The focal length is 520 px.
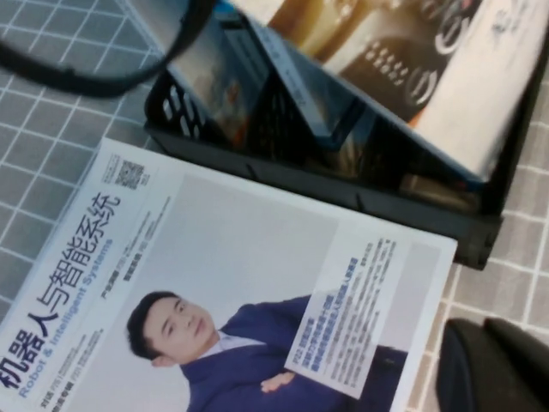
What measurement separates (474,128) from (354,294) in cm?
12.7

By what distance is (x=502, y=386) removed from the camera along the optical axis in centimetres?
8.6

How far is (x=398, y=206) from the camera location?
12.72 inches

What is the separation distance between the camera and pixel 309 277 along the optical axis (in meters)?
0.355

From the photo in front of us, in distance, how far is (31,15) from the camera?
22.57 inches

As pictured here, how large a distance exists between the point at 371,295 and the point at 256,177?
0.384ft

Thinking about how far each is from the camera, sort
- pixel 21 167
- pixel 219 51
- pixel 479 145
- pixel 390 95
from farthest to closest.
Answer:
pixel 21 167 → pixel 219 51 → pixel 479 145 → pixel 390 95

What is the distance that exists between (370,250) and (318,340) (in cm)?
6.9

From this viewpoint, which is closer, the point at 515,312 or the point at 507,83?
the point at 507,83

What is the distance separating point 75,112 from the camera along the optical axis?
0.510 m

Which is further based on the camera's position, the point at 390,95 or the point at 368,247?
the point at 368,247

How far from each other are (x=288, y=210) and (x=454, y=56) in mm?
155

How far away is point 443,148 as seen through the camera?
29.2 cm

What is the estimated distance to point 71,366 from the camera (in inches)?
14.68

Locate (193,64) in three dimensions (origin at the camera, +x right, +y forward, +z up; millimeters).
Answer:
(-58, 376, 110)

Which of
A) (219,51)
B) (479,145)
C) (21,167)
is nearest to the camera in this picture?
(479,145)

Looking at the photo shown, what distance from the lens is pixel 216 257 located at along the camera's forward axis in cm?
37.8

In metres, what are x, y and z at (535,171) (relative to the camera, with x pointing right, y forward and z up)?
(0.196, 0.392, 0.035)

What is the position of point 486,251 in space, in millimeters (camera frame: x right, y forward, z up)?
(135, 331, -22)

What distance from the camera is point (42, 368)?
378 mm

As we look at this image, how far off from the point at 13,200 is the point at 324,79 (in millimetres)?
322

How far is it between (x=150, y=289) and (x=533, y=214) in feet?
0.931
